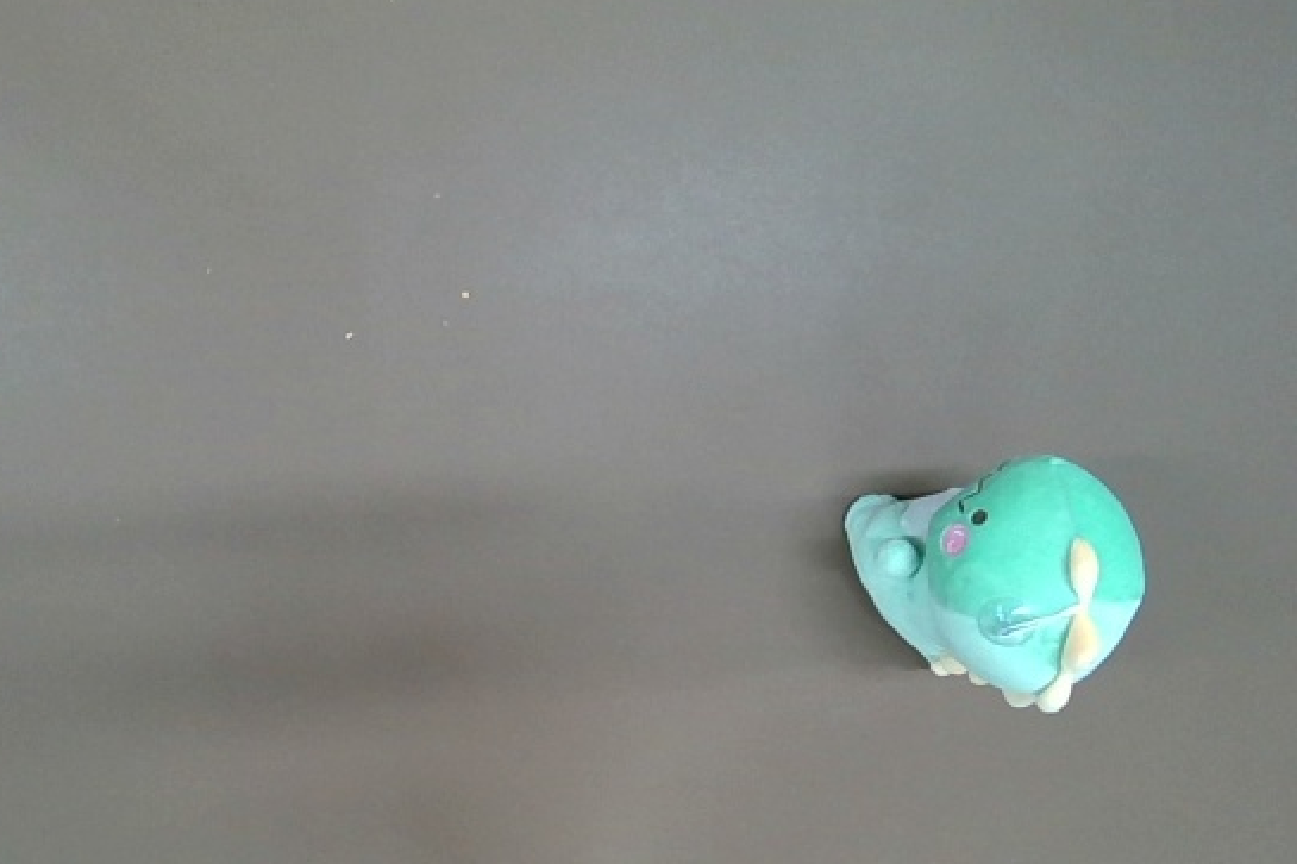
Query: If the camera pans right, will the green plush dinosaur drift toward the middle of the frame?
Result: yes
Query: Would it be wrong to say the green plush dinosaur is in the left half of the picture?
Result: yes
